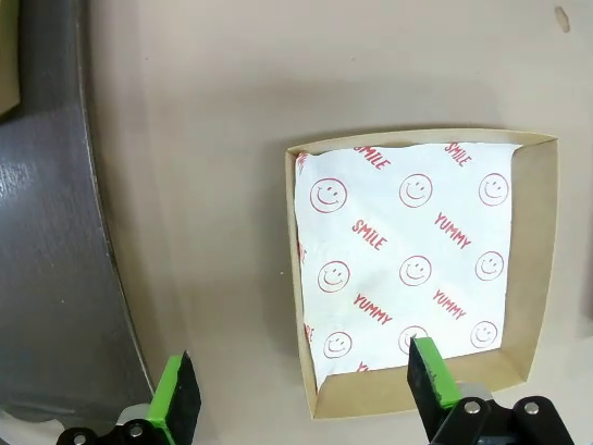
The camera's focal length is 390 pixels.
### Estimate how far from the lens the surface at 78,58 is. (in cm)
About 17.3 cm

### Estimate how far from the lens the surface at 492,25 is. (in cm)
About 17.2 cm

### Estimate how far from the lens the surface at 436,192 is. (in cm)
About 19.5 cm

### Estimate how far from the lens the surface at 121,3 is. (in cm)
About 16.9 cm

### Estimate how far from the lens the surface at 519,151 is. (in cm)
About 18.6 cm

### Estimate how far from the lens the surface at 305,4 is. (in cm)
About 17.1 cm

